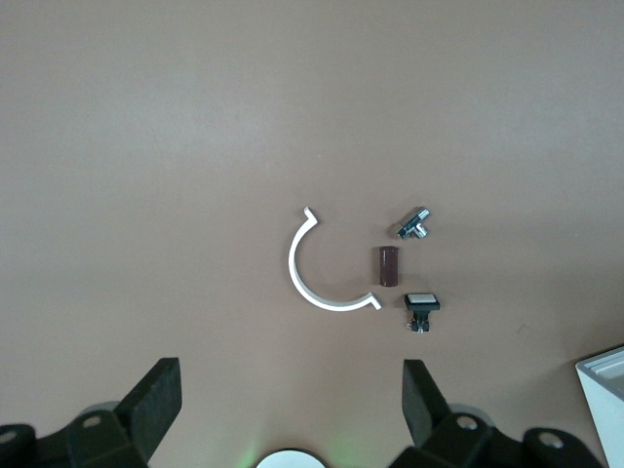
(1) In the left-right direction, how far is the dark cylinder from the fingers? [millimeters]
Solution: Right by 124 millimetres
(2) Would the gripper still be short of the dark cylinder after advancing 900 millimetres in the direction it points? (Y/N)
Solution: N
(3) In the gripper frame, how far must I translate up or down so I'm aligned with the dark cylinder? [millimeters]
Solution: Up by 2 millimetres
